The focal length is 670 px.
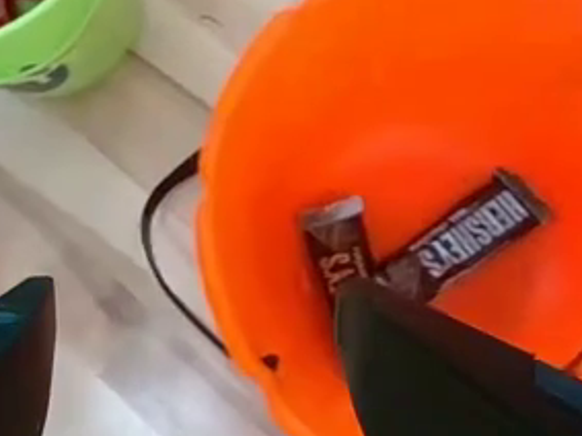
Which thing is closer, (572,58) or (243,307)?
(243,307)

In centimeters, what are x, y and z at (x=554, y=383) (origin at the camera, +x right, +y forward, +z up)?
(2.7, 7.7, -1.7)

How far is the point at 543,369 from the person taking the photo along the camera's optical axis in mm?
81

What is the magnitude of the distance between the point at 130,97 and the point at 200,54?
0.045 meters

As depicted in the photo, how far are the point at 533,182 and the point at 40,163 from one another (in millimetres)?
248

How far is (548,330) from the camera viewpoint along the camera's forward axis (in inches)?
12.67

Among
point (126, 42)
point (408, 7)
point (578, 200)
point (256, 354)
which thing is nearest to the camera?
point (256, 354)

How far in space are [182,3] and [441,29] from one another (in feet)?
0.515

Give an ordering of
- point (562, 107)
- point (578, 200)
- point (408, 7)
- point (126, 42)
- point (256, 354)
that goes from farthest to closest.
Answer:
point (126, 42), point (578, 200), point (562, 107), point (408, 7), point (256, 354)

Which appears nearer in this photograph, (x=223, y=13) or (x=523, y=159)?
(x=523, y=159)

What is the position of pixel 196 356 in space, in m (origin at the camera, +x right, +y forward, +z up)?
(-0.049, 0.338, -0.070)

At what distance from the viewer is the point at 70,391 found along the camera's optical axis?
0.336 metres

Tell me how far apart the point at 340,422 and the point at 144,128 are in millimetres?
198

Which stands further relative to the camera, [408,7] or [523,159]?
[523,159]

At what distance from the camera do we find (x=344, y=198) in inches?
13.43

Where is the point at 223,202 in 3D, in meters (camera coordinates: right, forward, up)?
(-0.023, 0.223, 0.005)

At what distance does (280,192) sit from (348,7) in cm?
10.4

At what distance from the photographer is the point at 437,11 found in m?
0.257

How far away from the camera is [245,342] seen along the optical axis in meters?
0.212

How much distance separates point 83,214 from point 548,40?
0.749ft

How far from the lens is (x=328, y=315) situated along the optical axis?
328 mm

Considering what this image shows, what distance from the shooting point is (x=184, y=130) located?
0.354 meters

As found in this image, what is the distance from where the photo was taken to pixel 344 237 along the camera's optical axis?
33.1cm
